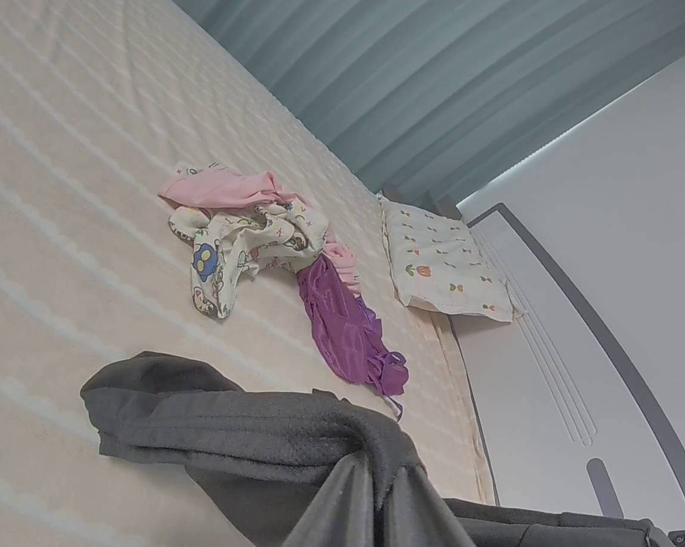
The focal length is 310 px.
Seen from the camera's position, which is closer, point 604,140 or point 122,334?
point 122,334

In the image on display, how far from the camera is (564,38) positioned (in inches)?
44.03

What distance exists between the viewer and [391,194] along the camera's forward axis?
5.646 ft

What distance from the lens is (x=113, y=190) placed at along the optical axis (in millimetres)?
363

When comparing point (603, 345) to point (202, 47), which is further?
point (202, 47)

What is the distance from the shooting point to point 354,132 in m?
1.561

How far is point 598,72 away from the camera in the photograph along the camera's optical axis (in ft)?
3.832

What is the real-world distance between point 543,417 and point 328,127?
1.556 meters

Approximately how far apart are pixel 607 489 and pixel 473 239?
3.605 ft

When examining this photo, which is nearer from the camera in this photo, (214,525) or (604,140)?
(214,525)

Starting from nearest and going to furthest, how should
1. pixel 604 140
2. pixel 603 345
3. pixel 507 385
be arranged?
pixel 603 345 < pixel 507 385 < pixel 604 140

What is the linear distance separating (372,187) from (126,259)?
1.549 m

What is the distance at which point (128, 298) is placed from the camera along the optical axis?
307 millimetres

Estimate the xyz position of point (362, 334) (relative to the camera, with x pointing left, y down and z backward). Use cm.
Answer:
(-3.2, 10.0, -50.7)

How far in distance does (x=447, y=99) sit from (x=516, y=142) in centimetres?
45.7

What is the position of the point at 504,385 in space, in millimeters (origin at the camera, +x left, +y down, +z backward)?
(-455, 314, -768)

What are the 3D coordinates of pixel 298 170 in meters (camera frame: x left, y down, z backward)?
(0.128, -0.297, -0.880)

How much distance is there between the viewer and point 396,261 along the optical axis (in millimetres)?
970

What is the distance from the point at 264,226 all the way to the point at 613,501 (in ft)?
2.729

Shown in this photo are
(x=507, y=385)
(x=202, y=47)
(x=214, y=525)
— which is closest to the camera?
(x=214, y=525)

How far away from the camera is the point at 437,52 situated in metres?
1.284

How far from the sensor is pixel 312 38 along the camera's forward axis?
1296 millimetres

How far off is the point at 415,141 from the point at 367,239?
900mm
